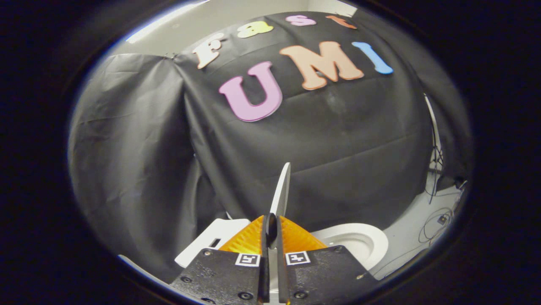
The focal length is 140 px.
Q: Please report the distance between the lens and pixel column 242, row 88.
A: 0.550 m
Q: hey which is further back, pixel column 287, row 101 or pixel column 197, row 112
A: pixel column 197, row 112
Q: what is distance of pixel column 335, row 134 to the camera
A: 0.487 m
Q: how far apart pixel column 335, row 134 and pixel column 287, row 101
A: 0.243 m
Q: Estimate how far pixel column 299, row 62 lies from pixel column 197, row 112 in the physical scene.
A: 0.580 m
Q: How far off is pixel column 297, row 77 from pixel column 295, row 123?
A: 0.238 m
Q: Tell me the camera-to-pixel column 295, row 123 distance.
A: 0.515 m
